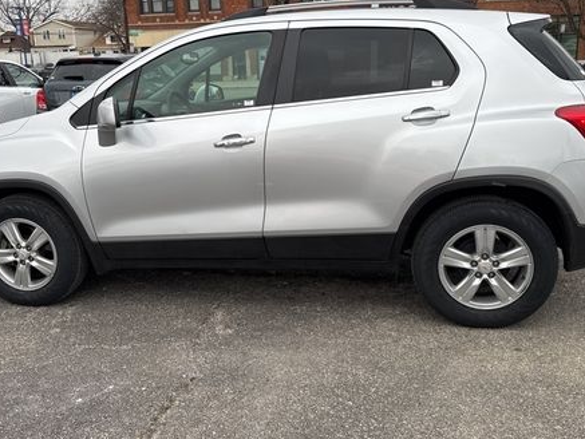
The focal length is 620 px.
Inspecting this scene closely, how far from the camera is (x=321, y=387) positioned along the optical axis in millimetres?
3137

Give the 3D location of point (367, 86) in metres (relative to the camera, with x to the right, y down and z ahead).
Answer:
(0.43, -0.78, 3.61)

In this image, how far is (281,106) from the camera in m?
3.63

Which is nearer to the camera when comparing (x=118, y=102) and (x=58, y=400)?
(x=58, y=400)

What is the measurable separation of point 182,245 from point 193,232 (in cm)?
12

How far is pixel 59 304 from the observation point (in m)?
4.18

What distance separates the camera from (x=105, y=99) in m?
3.74

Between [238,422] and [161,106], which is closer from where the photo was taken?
[238,422]

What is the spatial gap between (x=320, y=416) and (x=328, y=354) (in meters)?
0.61

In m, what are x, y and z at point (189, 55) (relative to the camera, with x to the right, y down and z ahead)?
(-0.65, -1.03, 3.83)

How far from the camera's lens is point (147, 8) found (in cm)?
3904

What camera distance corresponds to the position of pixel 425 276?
12.1 feet

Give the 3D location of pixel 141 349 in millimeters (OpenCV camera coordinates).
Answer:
(-879, 756, 3562)

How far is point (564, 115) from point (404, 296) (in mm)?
1546

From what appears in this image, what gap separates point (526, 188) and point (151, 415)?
232 cm

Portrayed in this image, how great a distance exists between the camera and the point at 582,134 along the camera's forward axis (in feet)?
11.3

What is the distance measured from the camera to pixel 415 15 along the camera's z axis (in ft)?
12.1

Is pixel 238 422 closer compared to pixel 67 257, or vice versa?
pixel 238 422

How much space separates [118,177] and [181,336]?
1046 mm

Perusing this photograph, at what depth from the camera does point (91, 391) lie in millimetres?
3124

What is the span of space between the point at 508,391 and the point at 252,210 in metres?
1.69
